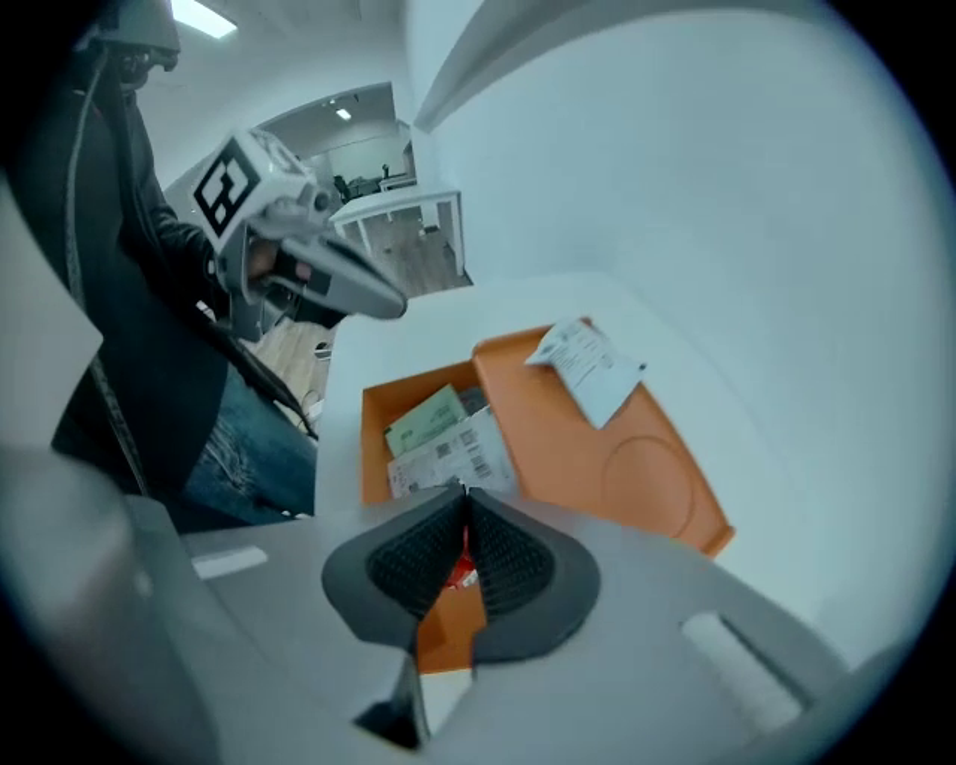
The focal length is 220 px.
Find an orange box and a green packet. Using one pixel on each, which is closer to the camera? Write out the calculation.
Orange box: pixel (632, 471), depth ≈ 13.7 cm
Green packet: pixel (439, 410), depth ≈ 23.1 cm
Compare the depths: 13.7 < 23.1
Answer: orange box
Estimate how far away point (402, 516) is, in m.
0.074
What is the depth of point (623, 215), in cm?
36.9
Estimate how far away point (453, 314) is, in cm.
37.4
